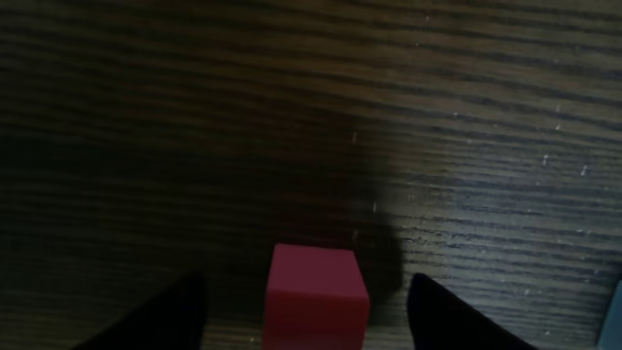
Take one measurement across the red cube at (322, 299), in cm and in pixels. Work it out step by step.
Physical span: about 2.4 cm
Opposite edges: (266, 296), (368, 303)
Apparent span = sqrt((368 - 266)^2 + (303 - 296)^2) = 102 px
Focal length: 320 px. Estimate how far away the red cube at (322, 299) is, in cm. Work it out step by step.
Distance = focal length * physical span / apparent span = 320 * 2.4 / 102 = 7.5 cm
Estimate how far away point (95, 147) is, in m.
0.097
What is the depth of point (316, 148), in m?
0.097
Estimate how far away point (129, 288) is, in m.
0.105
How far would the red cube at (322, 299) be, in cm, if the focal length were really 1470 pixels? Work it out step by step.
Distance = focal length * physical span / apparent span = 1470 * 2.4 / 102 = 34.6 cm
